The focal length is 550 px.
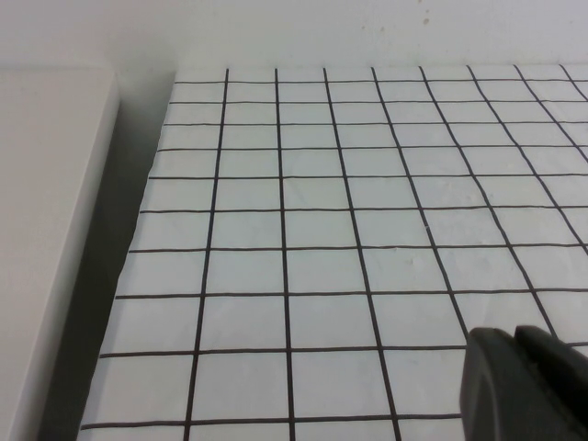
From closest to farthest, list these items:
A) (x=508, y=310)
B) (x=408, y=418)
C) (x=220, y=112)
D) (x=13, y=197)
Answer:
(x=408, y=418)
(x=508, y=310)
(x=13, y=197)
(x=220, y=112)

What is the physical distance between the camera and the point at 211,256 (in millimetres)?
367

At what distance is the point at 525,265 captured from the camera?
363 millimetres

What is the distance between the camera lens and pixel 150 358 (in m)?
0.304

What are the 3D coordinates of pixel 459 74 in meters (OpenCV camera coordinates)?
(0.174, -0.156, 0.584)

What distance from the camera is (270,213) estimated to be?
1.322 ft

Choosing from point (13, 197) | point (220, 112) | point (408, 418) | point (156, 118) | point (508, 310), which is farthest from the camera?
point (156, 118)

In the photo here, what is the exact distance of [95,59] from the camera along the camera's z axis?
0.578 metres

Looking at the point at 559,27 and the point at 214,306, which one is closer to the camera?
the point at 214,306

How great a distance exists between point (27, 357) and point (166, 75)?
0.371 metres

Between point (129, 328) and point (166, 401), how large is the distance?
56 millimetres

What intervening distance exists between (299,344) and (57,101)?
36.8 centimetres

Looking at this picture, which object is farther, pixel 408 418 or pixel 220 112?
pixel 220 112

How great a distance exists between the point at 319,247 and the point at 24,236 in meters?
0.202

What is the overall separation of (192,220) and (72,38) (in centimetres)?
28.9

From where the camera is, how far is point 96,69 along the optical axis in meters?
0.585

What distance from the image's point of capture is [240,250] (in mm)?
372

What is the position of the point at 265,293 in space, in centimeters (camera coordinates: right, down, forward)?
(-1.9, 4.4, 34.1)

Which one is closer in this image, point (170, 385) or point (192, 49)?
point (170, 385)

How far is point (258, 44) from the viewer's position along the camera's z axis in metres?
0.576

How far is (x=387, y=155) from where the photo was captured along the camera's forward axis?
18.32 inches

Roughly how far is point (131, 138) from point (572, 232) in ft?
1.541

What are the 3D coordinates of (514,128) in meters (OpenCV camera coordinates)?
(0.199, -0.086, 0.503)
